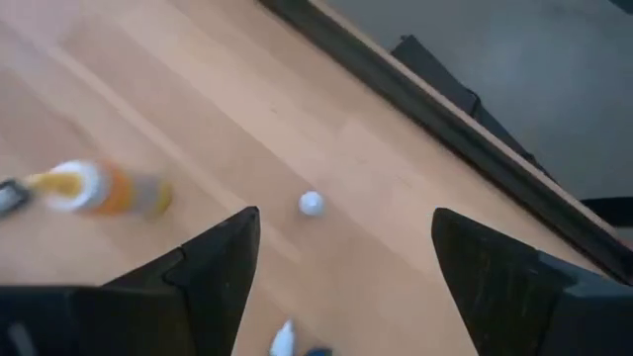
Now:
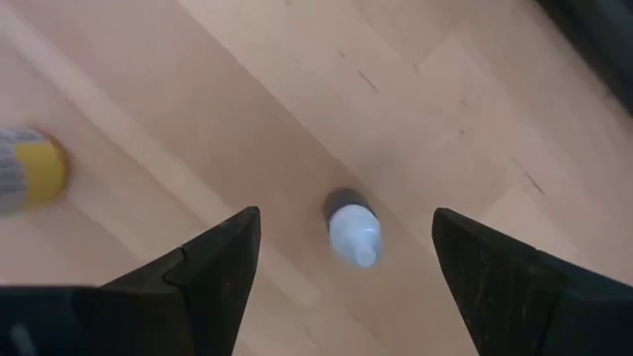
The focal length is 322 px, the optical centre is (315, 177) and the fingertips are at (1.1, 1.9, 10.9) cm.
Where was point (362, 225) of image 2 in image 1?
[322, 215]
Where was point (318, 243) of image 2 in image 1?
[299, 225]
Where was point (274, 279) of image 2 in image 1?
[275, 246]
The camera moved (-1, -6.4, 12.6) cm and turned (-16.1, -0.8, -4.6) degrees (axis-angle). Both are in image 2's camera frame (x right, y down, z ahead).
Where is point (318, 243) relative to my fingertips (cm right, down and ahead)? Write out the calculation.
Match in image 1: (299, 225)
Lens distortion: small
With the camera's turn undone = (299, 225) rotated by (16.1, 0.8, 4.6) degrees = (303, 133)
Shift in y = 133 − 243 = -110 px
Pixels from centre = 133 − 177 = -44 px
Depth = (focal length × move down − pixels from centre × move ahead) ÷ shift = (322 × (-6.4) − (-44) × 12.6) ÷ (-110) = (-2060.8 − (-554.4)) ÷ (-110) = -1506.4 ÷ (-110) = 13.7 cm
Right of the camera = (x − centre x) × depth ÷ focal length = (318 − 315) × 13.7 ÷ 322 = 0.1 cm
Down from the camera = (y − centre y) × depth ÷ focal length = (243 − 177) × 13.7 ÷ 322 = 2.8 cm
Offset = (right, down, depth) − fingertips = (0.1, 2.8, 13.7) − (1.1, 1.9, 10.9) = (-1.0, 0.9, 2.8) cm
Is that point where the fingertips would close? no
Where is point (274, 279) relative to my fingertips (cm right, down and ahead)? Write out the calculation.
Match in image 1: (275, 246)
Lens distortion: small
With the camera's turn undone = (275, 246) rotated by (16.1, 0.8, 4.6) degrees = (279, 151)
Shift in y = 151 − 279 = -128 px
Pixels from centre = 151 − 177 = -26 px
Depth = (focal length × move down − pixels from centre × move ahead) ÷ shift = (322 × (-6.4) − (-26) × 12.6) ÷ (-128) = (-2060.8 − (-327.6)) ÷ (-128) = -1733.2 ÷ (-128) = 13.5 cm
Right of the camera = (x − centre x) × depth ÷ focal length = (274 − 315) × 13.5 ÷ 322 = -1.7 cm
Down from the camera = (y − centre y) × depth ÷ focal length = (279 − 177) × 13.5 ÷ 322 = 4.3 cm
Offset = (right, down, depth) − fingertips = (-1.7, 4.3, 13.5) − (1.1, 1.9, 10.9) = (-2.8, 2.4, 2.6) cm
Is that point where the fingertips would close? no
